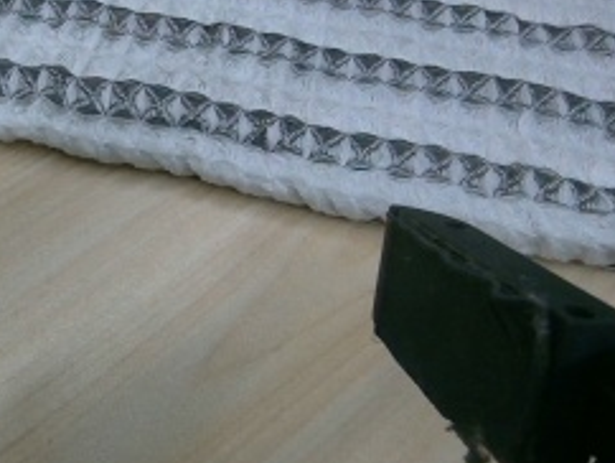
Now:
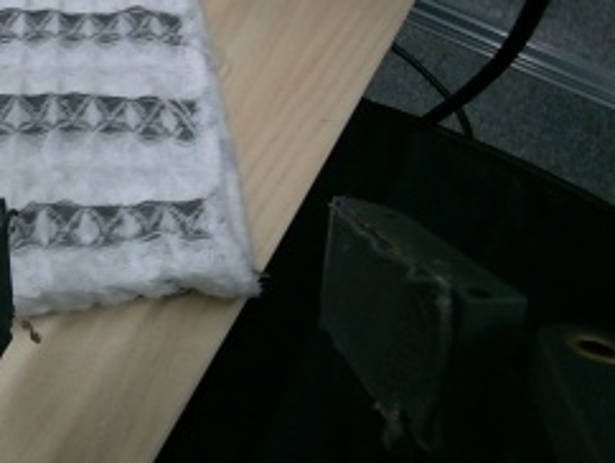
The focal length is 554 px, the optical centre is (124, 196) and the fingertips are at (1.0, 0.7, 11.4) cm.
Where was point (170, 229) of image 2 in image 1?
out of view
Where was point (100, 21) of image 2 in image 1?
[550, 31]
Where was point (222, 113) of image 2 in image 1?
out of view
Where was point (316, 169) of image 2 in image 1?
out of view
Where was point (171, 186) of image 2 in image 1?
out of view
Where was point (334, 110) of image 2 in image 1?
out of view
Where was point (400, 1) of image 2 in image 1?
out of view
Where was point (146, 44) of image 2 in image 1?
[603, 58]
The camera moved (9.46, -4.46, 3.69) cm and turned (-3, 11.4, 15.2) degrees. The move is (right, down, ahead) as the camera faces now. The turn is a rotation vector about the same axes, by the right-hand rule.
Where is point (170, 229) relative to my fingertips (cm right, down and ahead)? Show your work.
Same point in image 1: out of view, so can't triangulate
Depth by eye ≈ 13.5 cm
Right of the camera = (x - centre x) · depth / focal length = (170 - 124) · 13.5 / 554 = 1.1 cm
Down from the camera = (y - centre y) · depth / focal length = (229 - 196) · 13.5 / 554 = 0.8 cm
From the fingertips = (right, down, depth) - fingertips = (1.1, 0.8, 13.5) - (1.0, 0.7, 11.4) = (0.1, 0.1, 2.1) cm
Between the fingers? no
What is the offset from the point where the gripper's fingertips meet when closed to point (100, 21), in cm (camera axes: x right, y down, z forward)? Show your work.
Same point in image 1: (550, 31)
Lens distortion: small
Without the rotation = (550, 31) rotated by (3, -11.4, -15.2) degrees = (350, -64)
Parallax in x = 350 - 100 = 250 px
Pixels from centre = 350 - 124 = 226 px
Depth = (focal length · move right - pixels from centre · move ahead) / parallax = (554 · 9.46 - 226 · 3.69) / 250 = (5240.84 - 833.94) / 250 = 4406.9 / 250 = 17.6 cm
Right of the camera = (x - centre x) · depth / focal length = (100 - 124) · 17.6 / 554 = -0.8 cm
Down from the camera = (y - centre y) · depth / focal length = (21 - 196) · 17.6 / 554 = -5.6 cm
From the fingertips = (right, down, depth) - fingertips = (-0.8, -5.6, 17.6) - (1.0, 0.7, 11.4) = (-1.8, -6.3, 6.2) cm
Between the fingers? no
